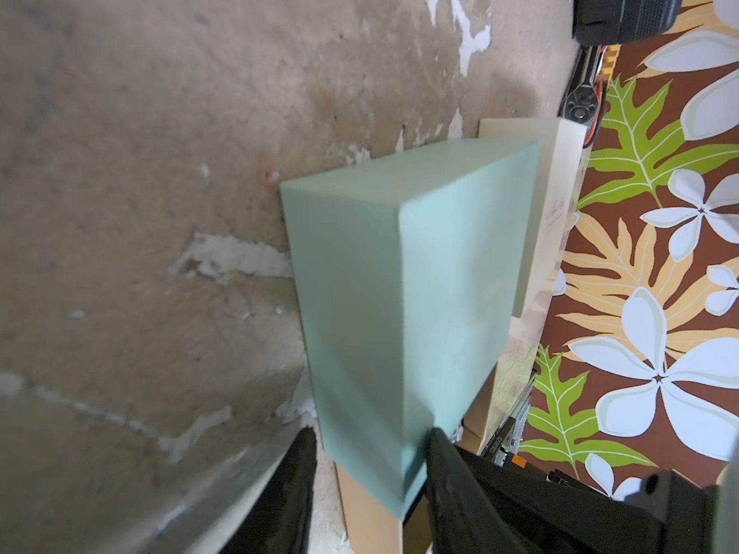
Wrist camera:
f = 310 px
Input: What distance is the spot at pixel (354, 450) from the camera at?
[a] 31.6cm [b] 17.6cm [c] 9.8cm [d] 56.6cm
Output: [c]
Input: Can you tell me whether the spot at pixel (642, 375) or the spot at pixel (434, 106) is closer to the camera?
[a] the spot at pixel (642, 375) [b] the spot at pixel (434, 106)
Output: [b]
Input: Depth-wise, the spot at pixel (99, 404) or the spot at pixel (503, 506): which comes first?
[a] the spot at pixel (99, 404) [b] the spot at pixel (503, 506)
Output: [a]
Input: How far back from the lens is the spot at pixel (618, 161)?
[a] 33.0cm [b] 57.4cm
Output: [b]
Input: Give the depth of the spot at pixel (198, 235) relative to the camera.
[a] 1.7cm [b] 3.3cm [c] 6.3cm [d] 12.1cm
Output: [c]
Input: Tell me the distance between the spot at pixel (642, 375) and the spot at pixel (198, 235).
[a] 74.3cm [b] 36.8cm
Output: [a]
